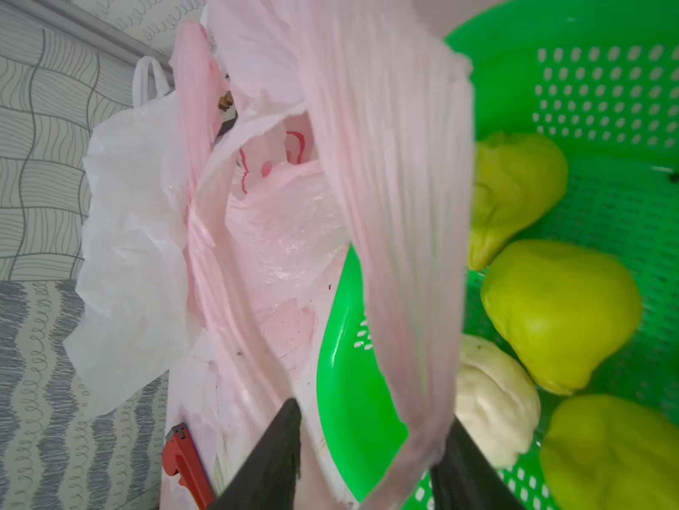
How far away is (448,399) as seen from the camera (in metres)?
0.091

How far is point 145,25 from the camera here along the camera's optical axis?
0.420m

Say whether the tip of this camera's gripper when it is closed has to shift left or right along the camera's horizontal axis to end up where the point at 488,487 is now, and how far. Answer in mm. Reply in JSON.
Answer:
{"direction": "right", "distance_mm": 24}

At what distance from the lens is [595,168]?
17.5cm

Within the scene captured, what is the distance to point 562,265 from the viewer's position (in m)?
0.145

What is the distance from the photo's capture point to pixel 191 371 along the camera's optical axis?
0.454 metres

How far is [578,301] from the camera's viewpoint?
13.3 cm

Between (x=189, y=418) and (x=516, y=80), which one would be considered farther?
(x=189, y=418)

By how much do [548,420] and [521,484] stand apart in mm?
47

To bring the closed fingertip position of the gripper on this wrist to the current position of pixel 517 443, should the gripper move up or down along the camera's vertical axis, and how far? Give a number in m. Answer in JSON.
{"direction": "down", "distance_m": 0.050}

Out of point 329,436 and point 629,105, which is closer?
point 629,105

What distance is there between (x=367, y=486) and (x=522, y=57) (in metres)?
0.238

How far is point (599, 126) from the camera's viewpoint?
15.1cm

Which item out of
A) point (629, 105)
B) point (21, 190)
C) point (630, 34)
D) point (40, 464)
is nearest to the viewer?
point (630, 34)

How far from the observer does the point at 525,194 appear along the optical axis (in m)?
0.150

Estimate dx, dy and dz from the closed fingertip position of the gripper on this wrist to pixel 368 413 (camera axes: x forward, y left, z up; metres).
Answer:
(0.100, -0.013, -0.052)

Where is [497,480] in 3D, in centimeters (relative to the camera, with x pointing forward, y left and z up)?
(6.0, -3.5, -4.6)

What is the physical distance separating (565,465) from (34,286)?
0.595 m

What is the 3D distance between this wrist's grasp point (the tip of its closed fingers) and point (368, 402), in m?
0.113

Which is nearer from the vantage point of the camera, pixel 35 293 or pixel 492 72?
pixel 492 72

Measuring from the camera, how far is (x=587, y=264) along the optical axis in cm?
14.1

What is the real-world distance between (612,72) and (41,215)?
1.981ft

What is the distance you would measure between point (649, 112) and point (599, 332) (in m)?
0.106

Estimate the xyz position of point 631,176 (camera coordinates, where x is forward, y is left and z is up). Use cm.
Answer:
(16.6, -18.5, 4.6)

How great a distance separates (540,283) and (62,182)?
1.898 ft

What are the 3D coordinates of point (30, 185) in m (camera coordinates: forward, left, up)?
(0.403, 0.404, 0.085)

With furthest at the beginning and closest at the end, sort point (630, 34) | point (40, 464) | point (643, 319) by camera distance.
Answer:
point (40, 464), point (643, 319), point (630, 34)
